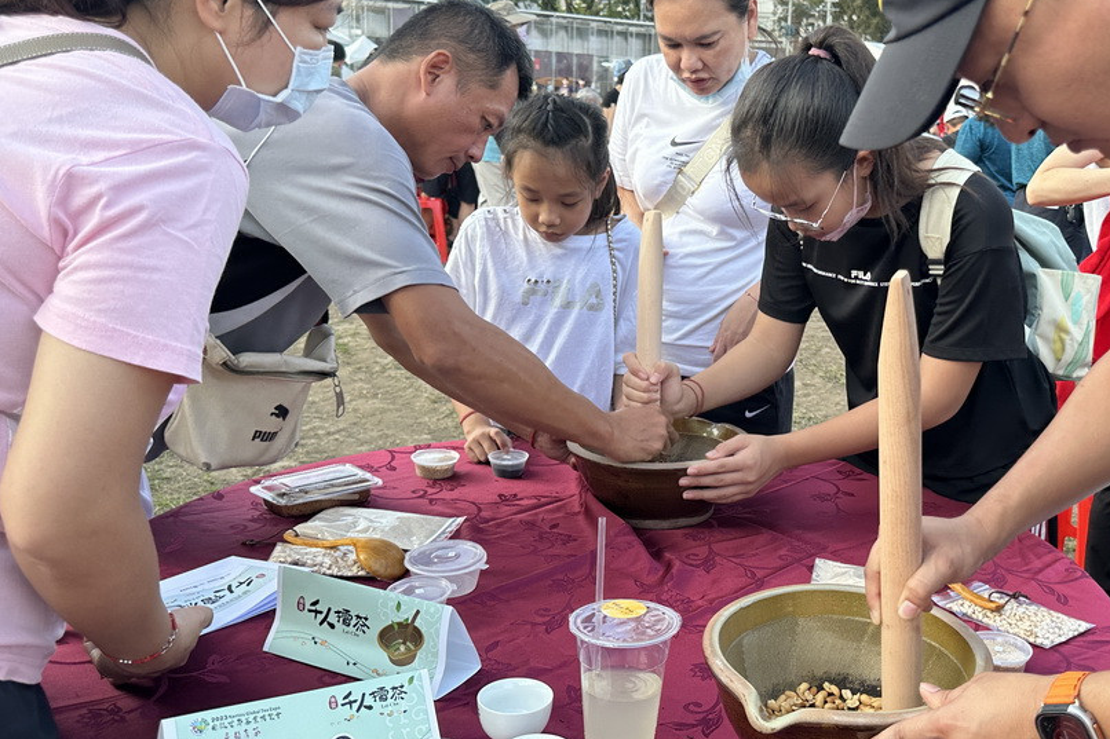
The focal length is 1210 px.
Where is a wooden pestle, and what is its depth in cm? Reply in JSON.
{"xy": [899, 490], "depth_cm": 91.2}
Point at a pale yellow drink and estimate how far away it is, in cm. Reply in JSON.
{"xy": [621, 680], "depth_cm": 90.5}
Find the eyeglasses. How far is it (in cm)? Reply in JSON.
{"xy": [1010, 47], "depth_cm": 73.4}
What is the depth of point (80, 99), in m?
0.79
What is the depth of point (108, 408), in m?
0.77
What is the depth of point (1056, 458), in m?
1.05
